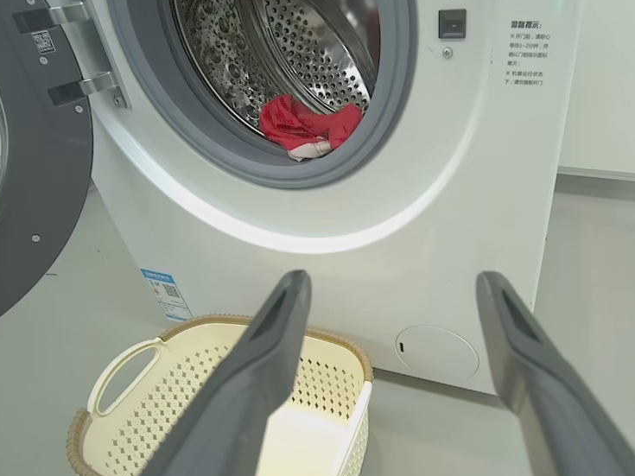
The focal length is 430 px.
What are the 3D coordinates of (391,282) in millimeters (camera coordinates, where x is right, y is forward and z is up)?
(82, 459, -48)

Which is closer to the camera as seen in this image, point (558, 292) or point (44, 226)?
point (44, 226)

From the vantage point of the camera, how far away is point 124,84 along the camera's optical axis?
48.9 centimetres

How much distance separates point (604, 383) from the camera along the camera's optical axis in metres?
0.510

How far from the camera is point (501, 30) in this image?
28.1cm

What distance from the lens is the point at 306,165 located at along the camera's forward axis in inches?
17.44

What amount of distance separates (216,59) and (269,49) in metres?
0.188

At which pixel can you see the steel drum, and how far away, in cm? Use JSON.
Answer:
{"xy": [316, 47], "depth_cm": 72.9}

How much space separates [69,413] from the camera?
0.630 meters

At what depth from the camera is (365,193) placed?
43.1 cm

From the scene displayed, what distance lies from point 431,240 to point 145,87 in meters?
0.340

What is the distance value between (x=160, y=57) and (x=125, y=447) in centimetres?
41.3

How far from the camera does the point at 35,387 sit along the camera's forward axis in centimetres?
68.2

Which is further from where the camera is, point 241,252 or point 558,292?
point 558,292

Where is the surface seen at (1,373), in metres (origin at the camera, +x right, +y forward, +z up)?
(-0.493, 0.719, -0.213)

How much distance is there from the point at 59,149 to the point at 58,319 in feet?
1.549

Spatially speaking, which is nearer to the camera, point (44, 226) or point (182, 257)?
point (44, 226)

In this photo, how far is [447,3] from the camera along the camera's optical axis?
302mm
